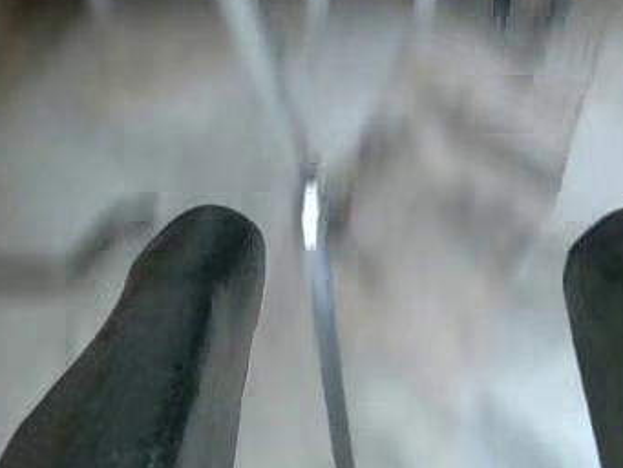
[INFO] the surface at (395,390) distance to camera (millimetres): 854
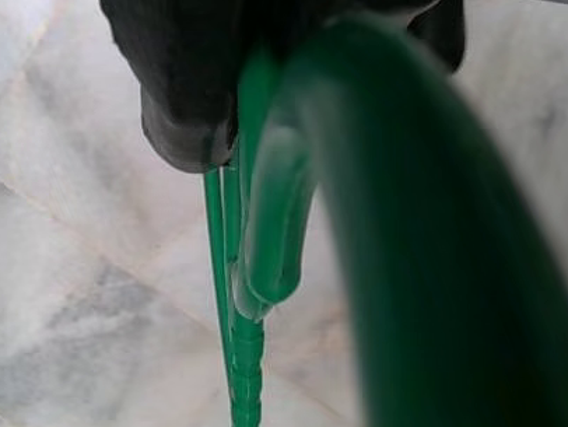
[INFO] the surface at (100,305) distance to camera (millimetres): 648
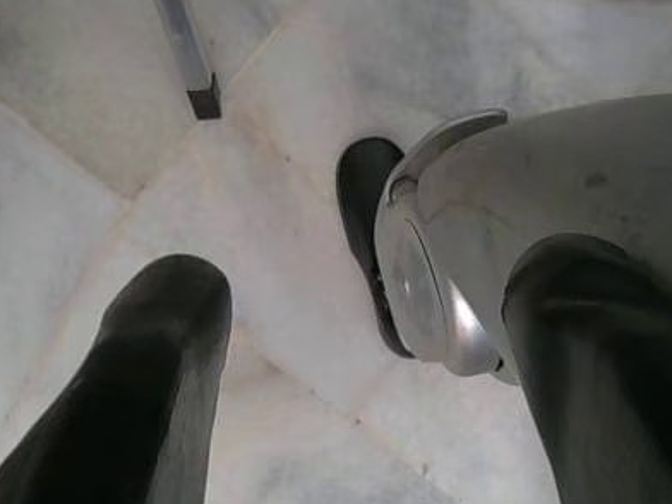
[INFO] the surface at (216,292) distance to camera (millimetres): 98
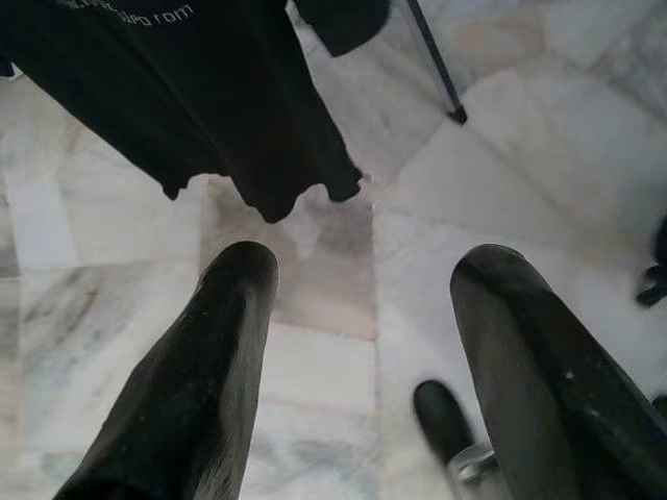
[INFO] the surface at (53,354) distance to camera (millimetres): 740
